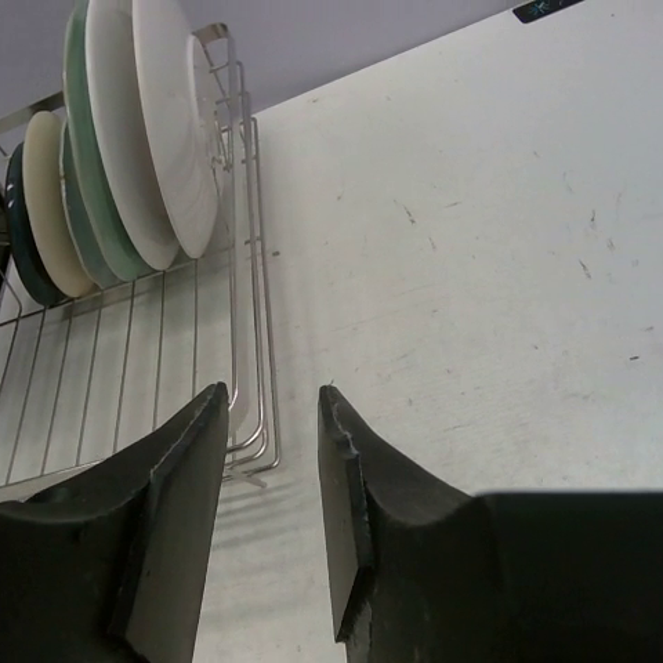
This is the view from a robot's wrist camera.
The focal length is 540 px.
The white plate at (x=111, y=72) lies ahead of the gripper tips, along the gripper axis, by 23.7 centimeters.
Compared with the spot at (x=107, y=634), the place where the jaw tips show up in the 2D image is higher.
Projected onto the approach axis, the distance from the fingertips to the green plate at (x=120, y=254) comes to 20.4 centimeters.
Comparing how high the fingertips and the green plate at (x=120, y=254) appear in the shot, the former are lower.
